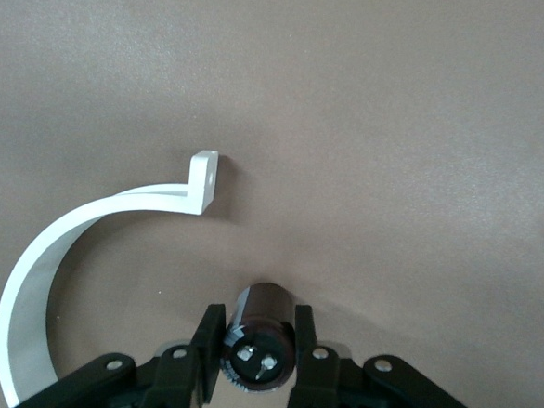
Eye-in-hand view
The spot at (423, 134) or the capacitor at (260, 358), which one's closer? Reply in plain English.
For the capacitor at (260, 358) versus the spot at (423, 134), closer to the camera is the capacitor at (260, 358).
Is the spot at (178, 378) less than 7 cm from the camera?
No.
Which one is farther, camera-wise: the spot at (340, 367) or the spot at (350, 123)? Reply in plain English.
Of the spot at (340, 367) and the spot at (350, 123), the more distant from the viewpoint is the spot at (350, 123).
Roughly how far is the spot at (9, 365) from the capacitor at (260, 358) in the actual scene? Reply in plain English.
distance from the spot at (9, 365) to the capacitor at (260, 358) is roughly 12.4 cm
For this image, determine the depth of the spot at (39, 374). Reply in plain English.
The spot at (39, 374) is at a depth of 18.4 cm.
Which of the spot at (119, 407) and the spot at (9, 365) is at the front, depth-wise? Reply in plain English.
From the camera's viewpoint, the closer of the spot at (119, 407) and the spot at (9, 365) is the spot at (119, 407).
